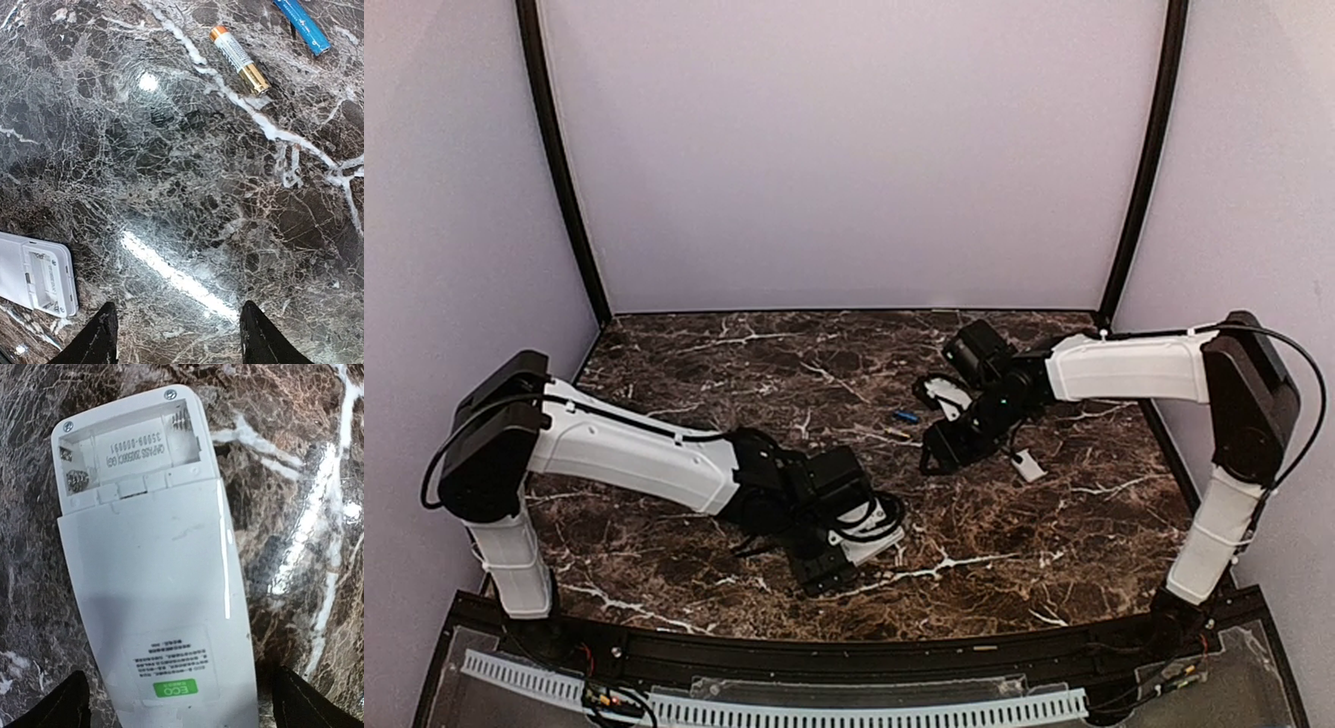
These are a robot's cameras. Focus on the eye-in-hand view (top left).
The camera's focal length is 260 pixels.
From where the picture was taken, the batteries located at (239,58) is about 12 centimetres away.
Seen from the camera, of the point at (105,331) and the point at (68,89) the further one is the point at (68,89).
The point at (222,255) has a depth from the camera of 14 centimetres.
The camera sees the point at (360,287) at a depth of 12 centimetres.
